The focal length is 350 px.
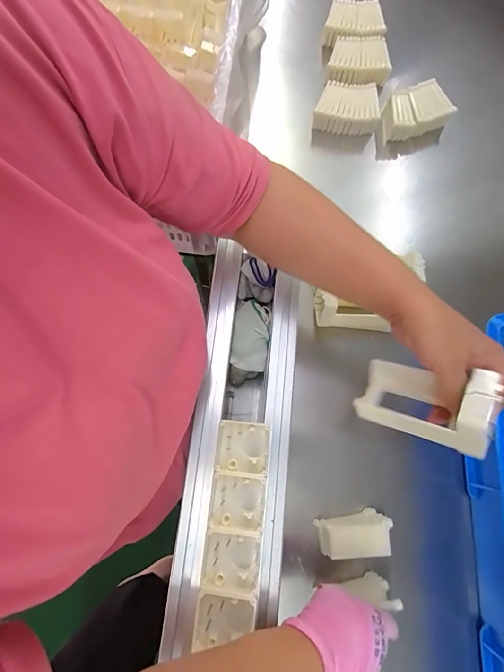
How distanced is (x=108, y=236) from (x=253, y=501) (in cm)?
27.7

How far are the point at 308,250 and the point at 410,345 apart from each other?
118mm

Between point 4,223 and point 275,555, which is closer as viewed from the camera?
point 4,223

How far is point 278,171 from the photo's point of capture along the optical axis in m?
0.32

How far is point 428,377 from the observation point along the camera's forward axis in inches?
11.84

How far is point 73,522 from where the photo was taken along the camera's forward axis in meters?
0.20

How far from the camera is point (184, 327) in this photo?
27.9cm

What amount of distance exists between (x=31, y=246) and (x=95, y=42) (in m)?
0.11

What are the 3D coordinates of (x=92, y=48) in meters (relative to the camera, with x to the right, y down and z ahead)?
(-0.083, -0.150, 0.183)

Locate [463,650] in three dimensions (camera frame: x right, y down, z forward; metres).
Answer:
(0.273, 0.406, 0.449)

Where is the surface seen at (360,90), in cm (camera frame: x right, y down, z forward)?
(19.2, -43.2, 61.5)

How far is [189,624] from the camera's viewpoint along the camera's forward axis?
1.033 feet

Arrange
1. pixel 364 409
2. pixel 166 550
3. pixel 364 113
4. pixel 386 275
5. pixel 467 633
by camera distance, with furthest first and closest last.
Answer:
1. pixel 166 550
2. pixel 364 113
3. pixel 467 633
4. pixel 364 409
5. pixel 386 275

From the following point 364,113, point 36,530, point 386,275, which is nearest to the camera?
point 36,530

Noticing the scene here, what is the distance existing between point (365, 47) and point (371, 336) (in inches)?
21.99

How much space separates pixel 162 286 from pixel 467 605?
1.877ft

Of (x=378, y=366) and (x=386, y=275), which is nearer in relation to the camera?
(x=386, y=275)

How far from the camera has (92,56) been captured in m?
0.18

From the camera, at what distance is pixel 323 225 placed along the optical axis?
29.8cm

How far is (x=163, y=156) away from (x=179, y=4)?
62.4cm

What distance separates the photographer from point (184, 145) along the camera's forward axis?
23.8 centimetres

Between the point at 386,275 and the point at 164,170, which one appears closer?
the point at 164,170

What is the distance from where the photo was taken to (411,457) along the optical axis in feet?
1.93
